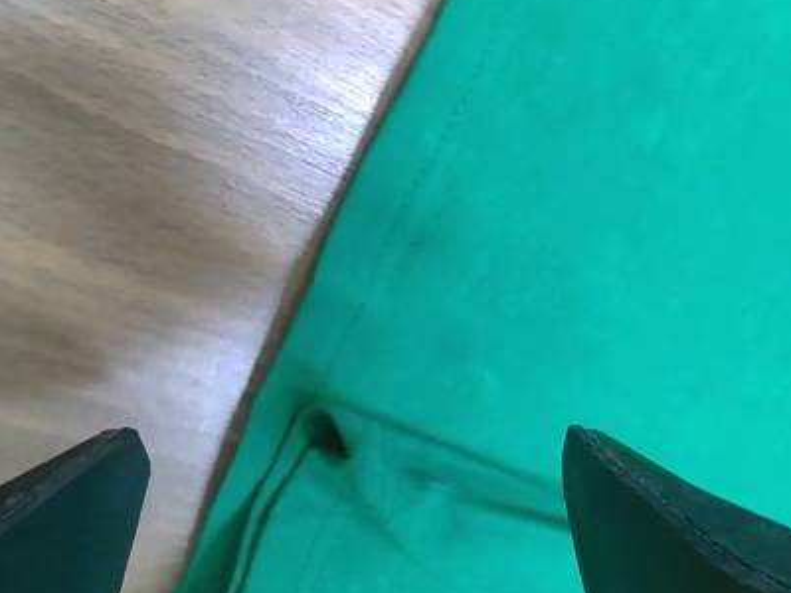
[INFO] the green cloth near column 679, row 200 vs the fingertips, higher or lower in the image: Higher.
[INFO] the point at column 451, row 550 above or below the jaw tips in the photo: Below.
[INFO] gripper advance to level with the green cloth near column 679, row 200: 8cm.
